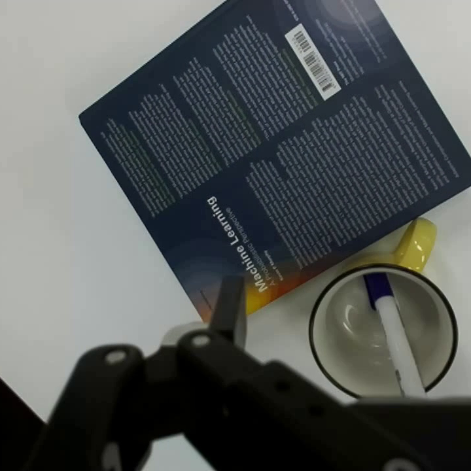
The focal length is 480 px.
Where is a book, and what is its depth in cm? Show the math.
Pixel: (274, 136)
Opposite edges: (141, 219), (408, 57)
Size in pixels = √((408 - 141)² + (219 - 57)²) = 312 px
True size ≈ 23.5 cm
Depth = focal length · true size / size in pixels = 480 · 23.5 / 312 = 36.2 cm
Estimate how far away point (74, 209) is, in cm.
44.5
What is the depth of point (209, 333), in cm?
11.9
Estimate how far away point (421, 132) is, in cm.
33.6
